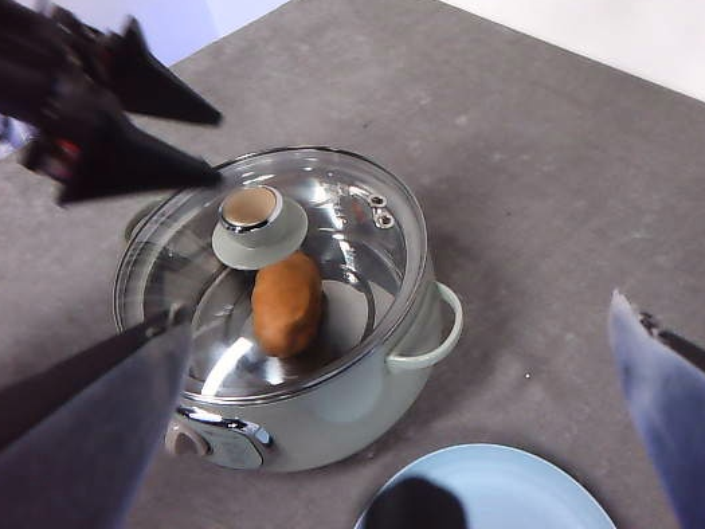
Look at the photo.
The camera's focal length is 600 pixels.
fingertips to the plate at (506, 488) (centimetres) ... right 7.7, down 29.2, forward 23.4
the orange-brown potato forward offset from the fingertips along the gripper's axis (centimetres) ... 31.0
jaw tips to the lid at (365, 239) forward along the gripper's axis (centimetres) ... 38.0
the orange-brown potato left or right of hand ... left
the lid at (365, 239) horizontal side vs hand ... left
